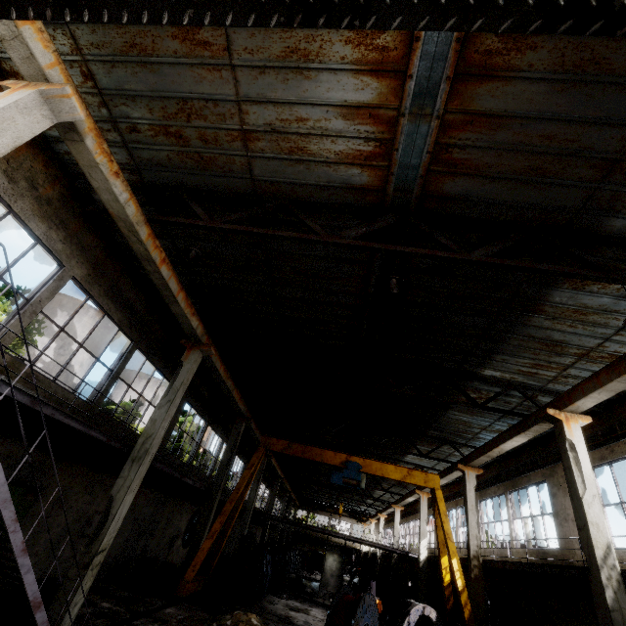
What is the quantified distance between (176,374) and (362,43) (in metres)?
10.3

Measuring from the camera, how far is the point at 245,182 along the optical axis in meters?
7.81

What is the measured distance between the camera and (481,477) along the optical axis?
20.7 m

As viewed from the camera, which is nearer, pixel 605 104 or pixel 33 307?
pixel 605 104

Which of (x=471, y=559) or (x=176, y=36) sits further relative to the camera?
(x=471, y=559)

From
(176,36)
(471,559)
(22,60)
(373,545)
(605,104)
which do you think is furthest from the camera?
(373,545)

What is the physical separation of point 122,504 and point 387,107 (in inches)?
453

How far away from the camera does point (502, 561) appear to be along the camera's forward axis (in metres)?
12.4

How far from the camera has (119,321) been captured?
11.3m

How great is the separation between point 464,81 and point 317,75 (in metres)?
2.57

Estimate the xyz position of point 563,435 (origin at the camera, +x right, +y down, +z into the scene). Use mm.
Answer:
(7465, 3652, 9312)

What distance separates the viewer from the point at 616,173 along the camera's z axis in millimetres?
5883

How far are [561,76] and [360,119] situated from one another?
10.7 feet

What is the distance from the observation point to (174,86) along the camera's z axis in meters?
6.37

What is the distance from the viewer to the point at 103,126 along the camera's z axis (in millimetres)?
7371

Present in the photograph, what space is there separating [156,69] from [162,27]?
0.75 meters

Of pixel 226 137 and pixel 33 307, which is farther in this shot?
pixel 33 307

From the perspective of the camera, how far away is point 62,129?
18.6 ft

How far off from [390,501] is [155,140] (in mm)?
45885

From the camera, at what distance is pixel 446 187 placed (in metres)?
6.86

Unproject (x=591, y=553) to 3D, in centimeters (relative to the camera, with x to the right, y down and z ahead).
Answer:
(685, 591, 770)

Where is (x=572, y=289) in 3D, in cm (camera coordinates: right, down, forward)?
(675, -62, 814)

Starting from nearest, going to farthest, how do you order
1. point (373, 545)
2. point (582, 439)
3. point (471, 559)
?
point (582, 439)
point (471, 559)
point (373, 545)
